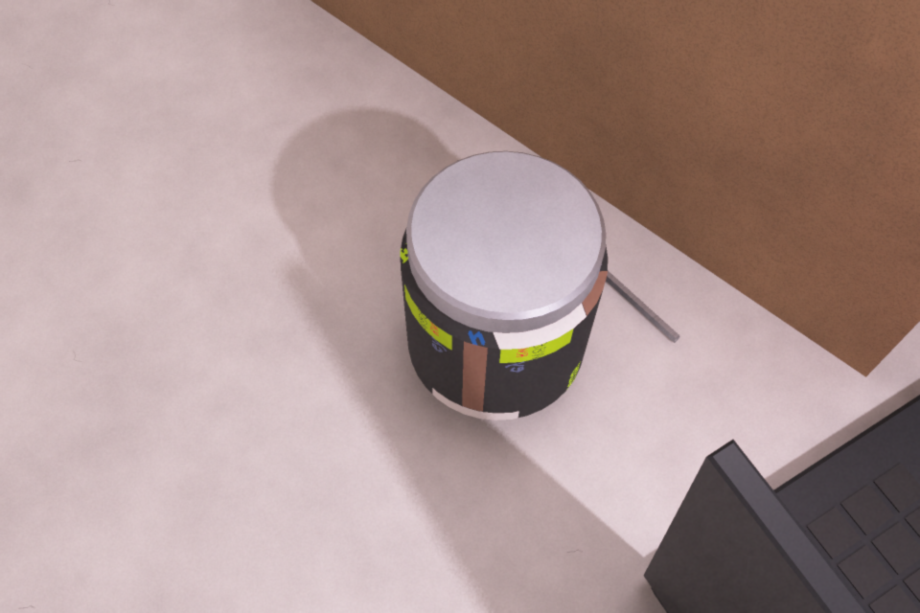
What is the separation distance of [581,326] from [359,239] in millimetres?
151

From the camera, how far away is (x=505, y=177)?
0.375 m

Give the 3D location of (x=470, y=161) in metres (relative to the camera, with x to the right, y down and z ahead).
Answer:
(0.004, -0.058, 0.379)

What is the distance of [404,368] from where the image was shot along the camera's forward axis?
447 mm

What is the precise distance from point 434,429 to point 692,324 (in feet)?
0.446

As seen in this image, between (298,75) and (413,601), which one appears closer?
(413,601)

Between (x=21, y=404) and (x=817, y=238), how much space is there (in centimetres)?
36.5

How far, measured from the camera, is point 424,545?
0.407 meters

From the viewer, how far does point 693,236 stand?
462 millimetres

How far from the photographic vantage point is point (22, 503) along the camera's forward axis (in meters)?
0.415

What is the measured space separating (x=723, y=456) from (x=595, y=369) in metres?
0.223

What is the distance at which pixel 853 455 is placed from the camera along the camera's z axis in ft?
1.363

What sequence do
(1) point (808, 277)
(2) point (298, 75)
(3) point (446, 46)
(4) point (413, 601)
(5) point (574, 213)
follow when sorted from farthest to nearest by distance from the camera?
(2) point (298, 75) → (3) point (446, 46) → (1) point (808, 277) → (4) point (413, 601) → (5) point (574, 213)

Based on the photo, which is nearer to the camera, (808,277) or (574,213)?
(574,213)

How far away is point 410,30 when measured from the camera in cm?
50.6

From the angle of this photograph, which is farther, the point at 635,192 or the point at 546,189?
the point at 635,192

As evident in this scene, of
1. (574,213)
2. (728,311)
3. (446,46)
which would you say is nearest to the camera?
(574,213)

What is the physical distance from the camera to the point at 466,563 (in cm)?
40.4

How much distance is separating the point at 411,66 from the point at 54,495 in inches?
11.43

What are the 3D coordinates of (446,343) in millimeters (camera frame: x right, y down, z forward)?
(-5, 15, 374)

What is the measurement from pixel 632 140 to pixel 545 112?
0.174ft

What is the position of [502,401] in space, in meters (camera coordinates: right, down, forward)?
(0.018, 0.041, 0.409)

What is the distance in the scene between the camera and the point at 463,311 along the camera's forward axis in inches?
13.79
